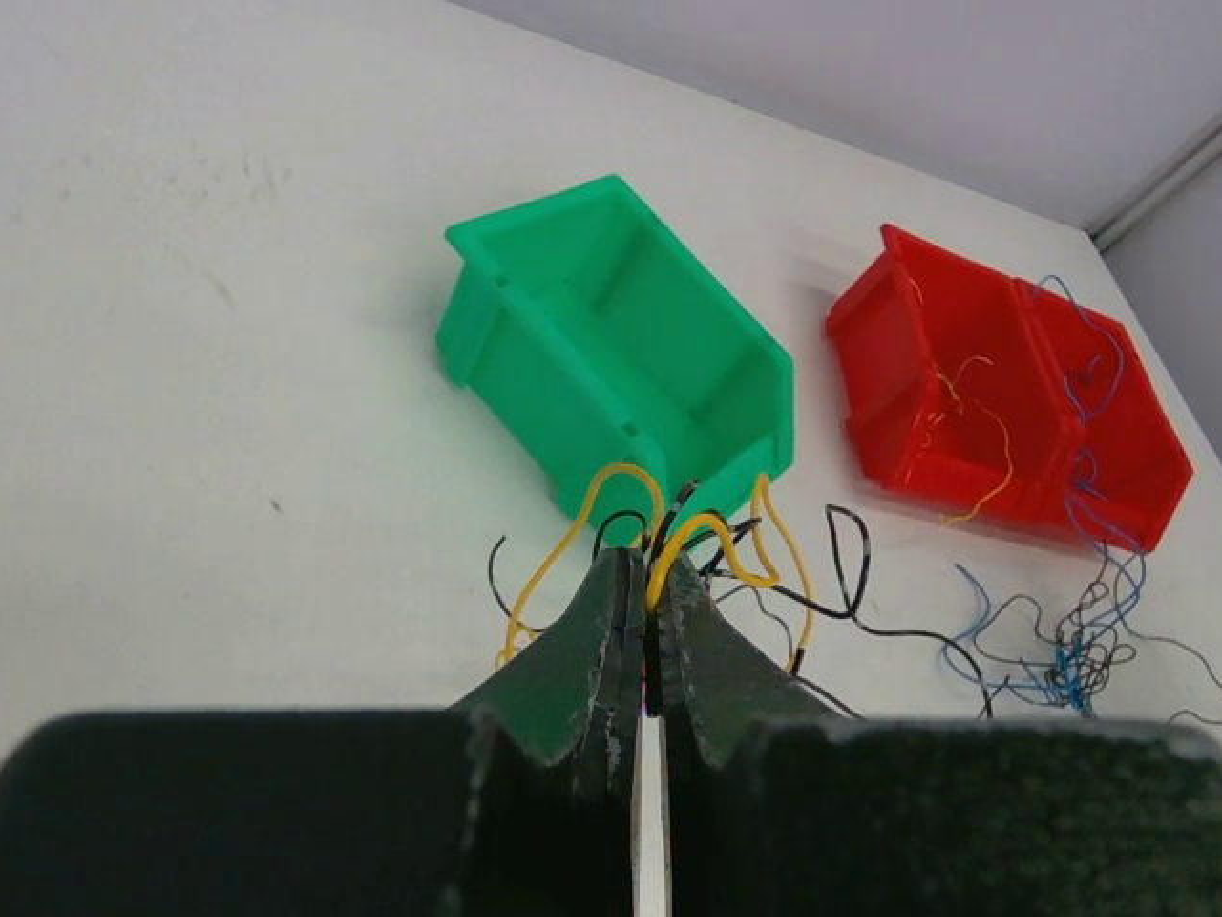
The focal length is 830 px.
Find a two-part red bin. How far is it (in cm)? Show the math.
Pixel: (1003, 415)
Opposite edges: (827, 333), (1188, 478)
Span in the image = sqrt((1188 - 827)^2 + (478 - 333)^2) = 389 px
Real span ≈ 27.1 cm
Distance from the camera = focal length * real span / span in the image = 830 * 27.1 / 389 = 57.8 cm
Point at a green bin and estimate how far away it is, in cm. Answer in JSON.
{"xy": [613, 354], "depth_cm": 48.5}
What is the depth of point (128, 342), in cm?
36.2
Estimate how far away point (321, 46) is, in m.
0.523
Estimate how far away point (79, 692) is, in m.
0.286
